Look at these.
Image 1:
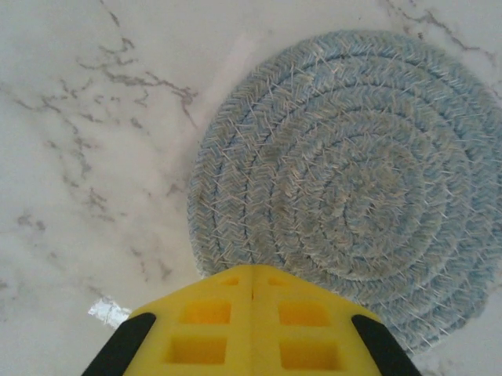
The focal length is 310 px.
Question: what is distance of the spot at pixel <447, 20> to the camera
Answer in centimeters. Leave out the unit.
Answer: 9.9

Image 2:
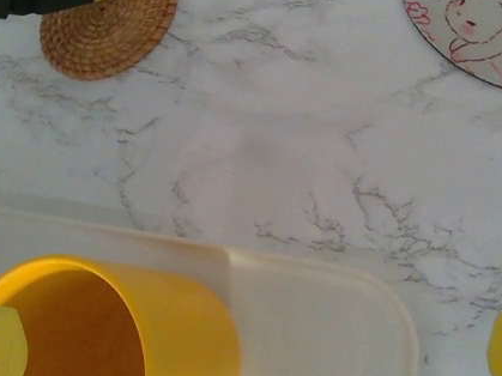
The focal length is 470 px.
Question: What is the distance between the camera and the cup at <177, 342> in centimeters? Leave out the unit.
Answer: 16.3

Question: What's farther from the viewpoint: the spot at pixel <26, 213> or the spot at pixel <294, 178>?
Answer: spot at pixel <26, 213>

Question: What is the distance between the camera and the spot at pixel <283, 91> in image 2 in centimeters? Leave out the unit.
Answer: 26.7

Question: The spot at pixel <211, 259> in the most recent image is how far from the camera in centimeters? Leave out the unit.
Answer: 25.2

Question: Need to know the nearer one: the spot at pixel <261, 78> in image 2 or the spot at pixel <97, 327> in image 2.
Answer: spot at pixel <97, 327> in image 2

